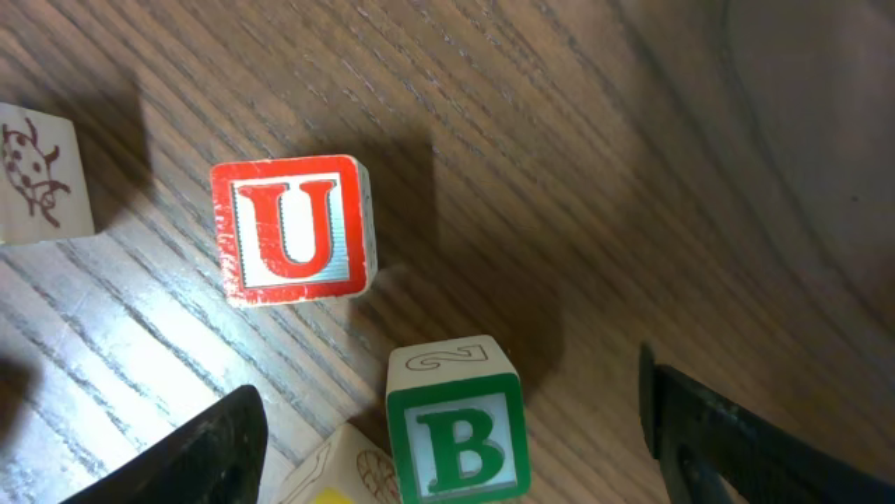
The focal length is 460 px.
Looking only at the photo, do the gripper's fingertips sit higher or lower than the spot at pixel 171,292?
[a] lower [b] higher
[a] lower
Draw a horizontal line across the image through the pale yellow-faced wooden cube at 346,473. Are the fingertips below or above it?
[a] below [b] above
[b] above
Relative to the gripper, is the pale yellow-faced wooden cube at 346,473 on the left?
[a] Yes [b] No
[a] Yes
